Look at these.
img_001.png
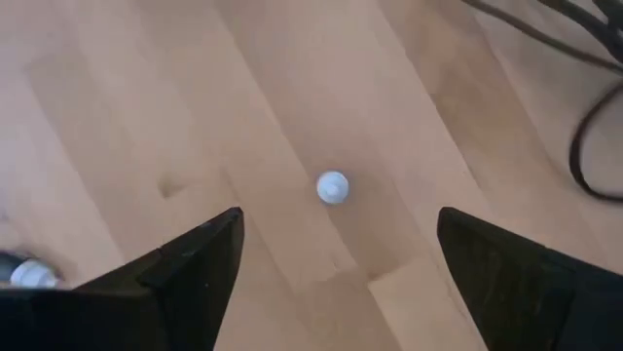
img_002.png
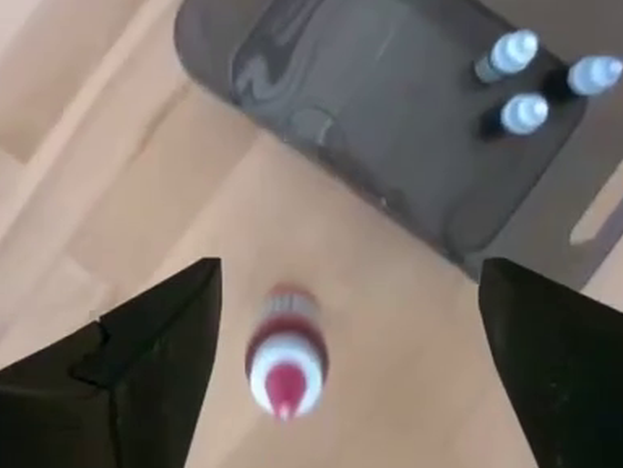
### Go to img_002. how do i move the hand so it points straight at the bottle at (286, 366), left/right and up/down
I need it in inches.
left 0.4 inches; down 2.8 inches

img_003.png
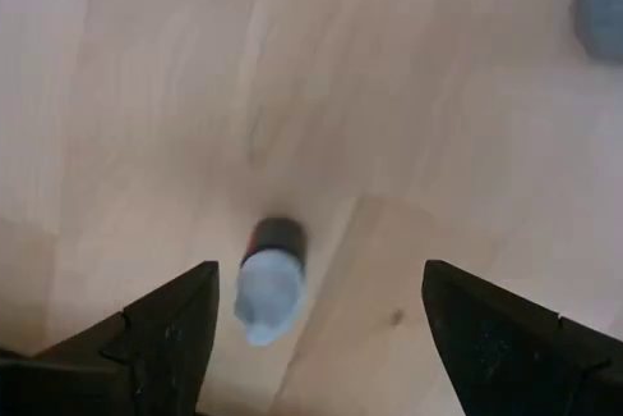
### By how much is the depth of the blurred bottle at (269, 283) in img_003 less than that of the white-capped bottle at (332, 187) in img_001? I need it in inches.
3.0 inches

